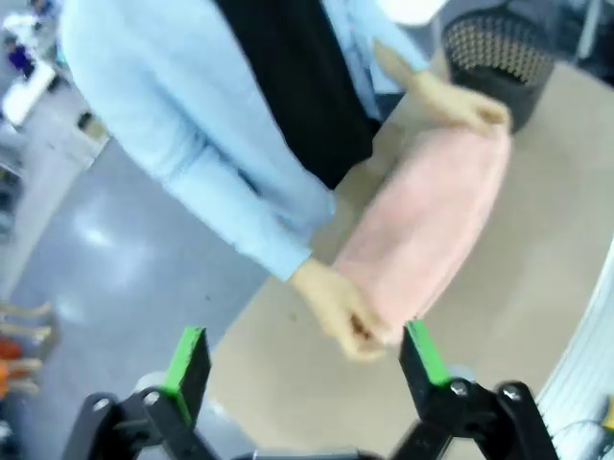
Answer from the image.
100 cm: is the point at x=11, y=159 farther than that from the camera?
yep

Depth estimate for the point at x=543, y=284, please. [cm]
about 55.2 cm

From where the camera is, is the point at x=52, y=218 the more distant one compared to the point at x=456, y=350?
yep

depth from camera for the point at x=509, y=46
[cm]
about 61.9 cm

What's the depth of the point at x=456, y=202 in this frame, in cm?
about 50.7 cm

Measure how far the point at x=456, y=202 and the point at x=456, y=350 are from each other. [cm]
about 27.1 cm

How far back from the lens is the point at x=357, y=68, in cm?
about 62.5 cm

